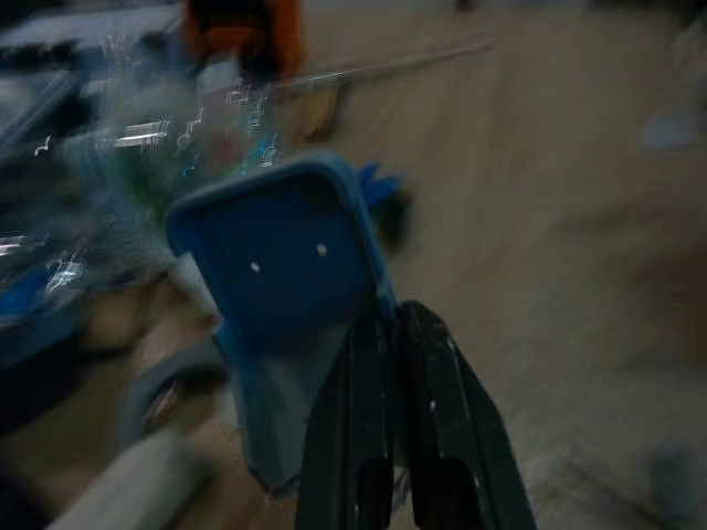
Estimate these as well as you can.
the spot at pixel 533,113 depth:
33.2 cm
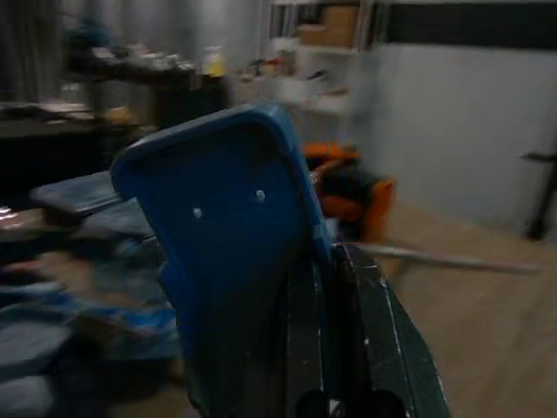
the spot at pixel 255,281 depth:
12.1 cm
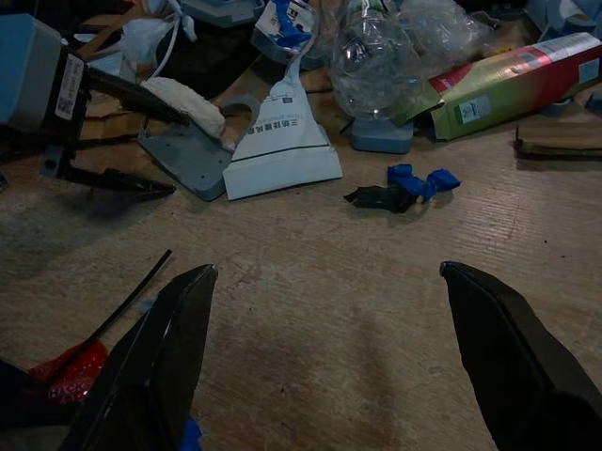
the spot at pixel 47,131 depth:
21.0 cm
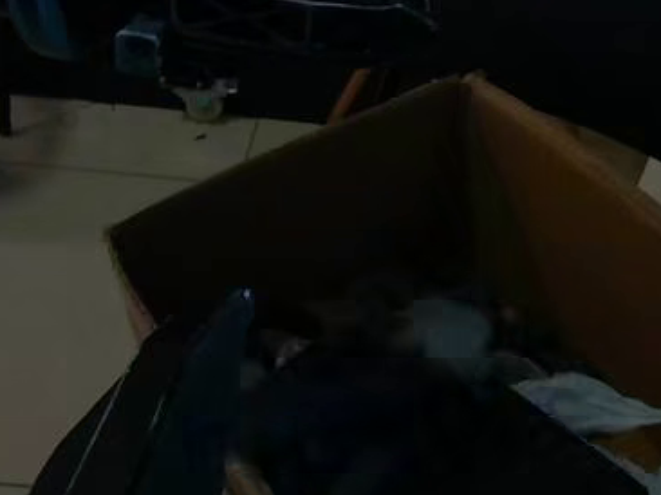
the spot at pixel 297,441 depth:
36.1 cm
